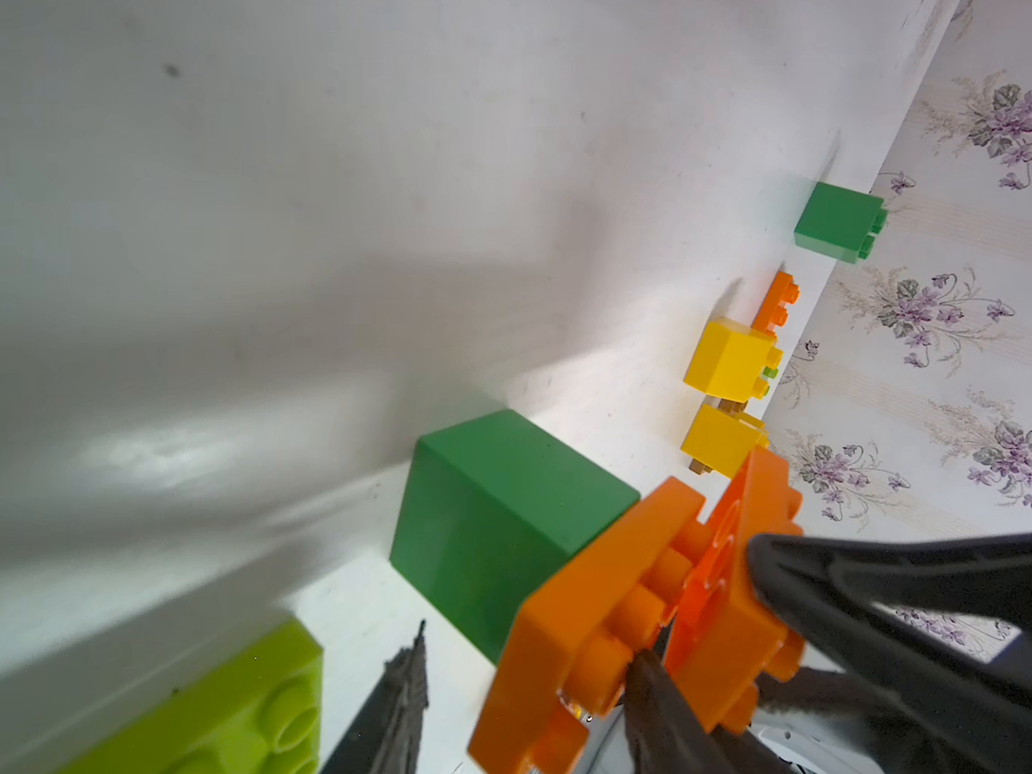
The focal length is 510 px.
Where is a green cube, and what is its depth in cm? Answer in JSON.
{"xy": [498, 519], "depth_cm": 9.5}
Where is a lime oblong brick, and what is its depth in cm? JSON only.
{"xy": [181, 759], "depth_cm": 7.6}
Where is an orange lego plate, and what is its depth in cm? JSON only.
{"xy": [563, 629], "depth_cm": 7.3}
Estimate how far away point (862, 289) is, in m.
0.69
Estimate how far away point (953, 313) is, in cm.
64.4
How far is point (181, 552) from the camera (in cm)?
7.2
